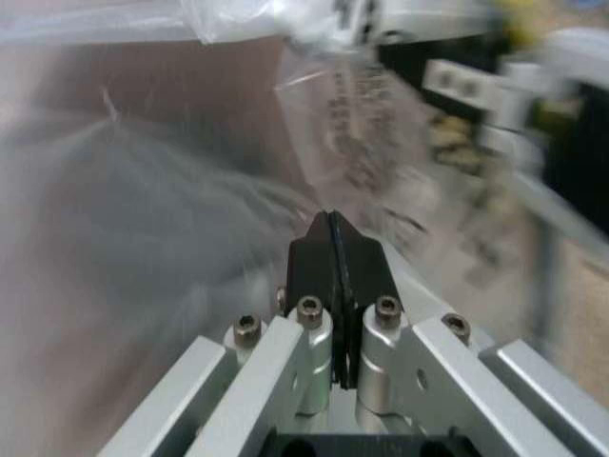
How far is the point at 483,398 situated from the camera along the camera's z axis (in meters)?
0.060

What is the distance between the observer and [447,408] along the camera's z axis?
2.66 inches

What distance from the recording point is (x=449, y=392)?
66mm
